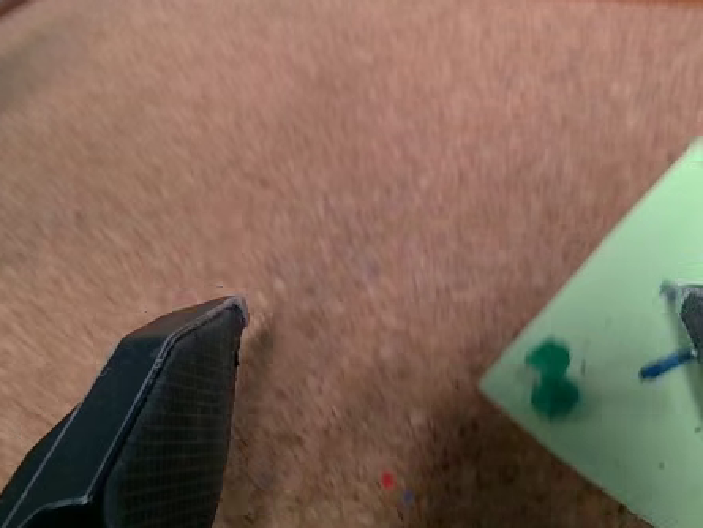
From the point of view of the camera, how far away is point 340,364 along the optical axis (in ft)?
0.384

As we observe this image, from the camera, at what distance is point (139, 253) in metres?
0.152

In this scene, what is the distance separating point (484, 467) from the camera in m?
0.097

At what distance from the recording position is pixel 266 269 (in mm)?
139

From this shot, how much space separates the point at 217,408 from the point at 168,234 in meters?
0.074

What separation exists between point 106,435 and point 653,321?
9.1 centimetres

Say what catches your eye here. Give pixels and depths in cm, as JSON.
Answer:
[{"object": "note", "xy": [653, 438], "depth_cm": 9.4}, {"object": "green pushpin", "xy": [552, 381], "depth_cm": 10.5}]

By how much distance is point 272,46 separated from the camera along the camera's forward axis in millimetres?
218

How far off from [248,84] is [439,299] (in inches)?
4.43

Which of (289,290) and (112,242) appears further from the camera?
(112,242)

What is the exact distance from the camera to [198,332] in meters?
0.089

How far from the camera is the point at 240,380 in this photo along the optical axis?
119 millimetres

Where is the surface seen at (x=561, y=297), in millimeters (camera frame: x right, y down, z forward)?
(40, 7, 117)

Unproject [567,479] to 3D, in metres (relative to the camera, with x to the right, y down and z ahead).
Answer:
(0.034, 0.034, 0.093)

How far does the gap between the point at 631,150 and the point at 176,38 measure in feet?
0.562

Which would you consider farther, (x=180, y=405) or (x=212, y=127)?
(x=212, y=127)

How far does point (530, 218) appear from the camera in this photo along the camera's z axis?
134mm
